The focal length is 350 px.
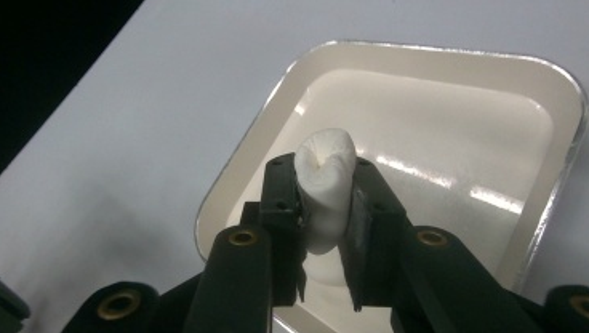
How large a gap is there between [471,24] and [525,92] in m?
0.06

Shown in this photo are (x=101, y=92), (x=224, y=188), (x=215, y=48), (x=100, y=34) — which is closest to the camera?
(x=224, y=188)

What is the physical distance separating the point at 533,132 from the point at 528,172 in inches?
0.77

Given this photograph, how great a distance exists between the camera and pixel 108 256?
245 mm

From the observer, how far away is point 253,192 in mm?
210

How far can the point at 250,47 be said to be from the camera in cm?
28.5

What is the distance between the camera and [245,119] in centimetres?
24.6

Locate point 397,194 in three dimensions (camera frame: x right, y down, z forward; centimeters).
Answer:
(4.9, 1.3, 16.9)

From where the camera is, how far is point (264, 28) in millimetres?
288

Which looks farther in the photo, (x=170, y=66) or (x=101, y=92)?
(x=101, y=92)

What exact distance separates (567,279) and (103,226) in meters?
0.28

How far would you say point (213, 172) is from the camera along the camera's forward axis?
0.774ft

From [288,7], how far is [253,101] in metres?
0.10

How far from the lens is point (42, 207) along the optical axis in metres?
0.32

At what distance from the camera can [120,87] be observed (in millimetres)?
363

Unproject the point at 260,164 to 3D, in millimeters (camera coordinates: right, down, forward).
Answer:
(-22, -1, 216)

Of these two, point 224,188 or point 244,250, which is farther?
point 224,188

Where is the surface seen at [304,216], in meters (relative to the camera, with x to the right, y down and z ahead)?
(0.003, 0.013, 0.093)

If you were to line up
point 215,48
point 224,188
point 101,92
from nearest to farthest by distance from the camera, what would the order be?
1. point 224,188
2. point 215,48
3. point 101,92

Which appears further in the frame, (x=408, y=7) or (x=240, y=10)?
(x=240, y=10)

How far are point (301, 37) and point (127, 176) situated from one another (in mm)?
178

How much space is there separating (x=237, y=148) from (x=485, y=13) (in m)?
0.16

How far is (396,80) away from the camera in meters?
0.20
